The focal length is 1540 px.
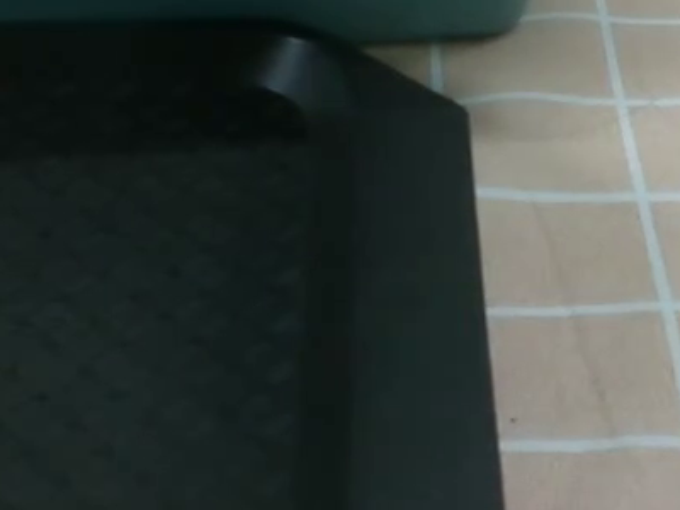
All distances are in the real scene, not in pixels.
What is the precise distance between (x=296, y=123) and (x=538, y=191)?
0.215 feet

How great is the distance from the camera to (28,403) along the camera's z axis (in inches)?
12.97

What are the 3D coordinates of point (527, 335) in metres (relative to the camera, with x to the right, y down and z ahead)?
(0.042, 0.018, 0.343)

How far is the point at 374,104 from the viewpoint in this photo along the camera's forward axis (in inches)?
14.27

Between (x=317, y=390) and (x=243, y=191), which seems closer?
(x=317, y=390)

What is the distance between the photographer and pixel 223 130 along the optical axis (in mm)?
401

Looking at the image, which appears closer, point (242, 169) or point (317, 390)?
point (317, 390)

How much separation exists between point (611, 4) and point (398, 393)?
204 mm

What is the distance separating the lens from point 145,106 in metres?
0.408

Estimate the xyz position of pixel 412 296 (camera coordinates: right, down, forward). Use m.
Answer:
(0.014, 0.008, 0.306)

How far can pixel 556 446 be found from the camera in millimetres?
318

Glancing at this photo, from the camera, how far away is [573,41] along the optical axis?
43.4 centimetres

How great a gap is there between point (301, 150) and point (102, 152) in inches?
1.96

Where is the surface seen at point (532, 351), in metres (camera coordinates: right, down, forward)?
(0.043, 0.021, 0.340)

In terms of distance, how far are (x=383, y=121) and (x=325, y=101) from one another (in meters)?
0.043

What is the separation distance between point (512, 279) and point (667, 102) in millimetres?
85

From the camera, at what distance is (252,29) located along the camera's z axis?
41.3cm

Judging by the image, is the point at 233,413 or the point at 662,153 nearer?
the point at 233,413

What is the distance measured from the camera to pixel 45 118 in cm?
40.6

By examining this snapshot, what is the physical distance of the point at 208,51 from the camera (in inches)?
16.32

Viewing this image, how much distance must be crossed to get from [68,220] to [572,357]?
0.125m
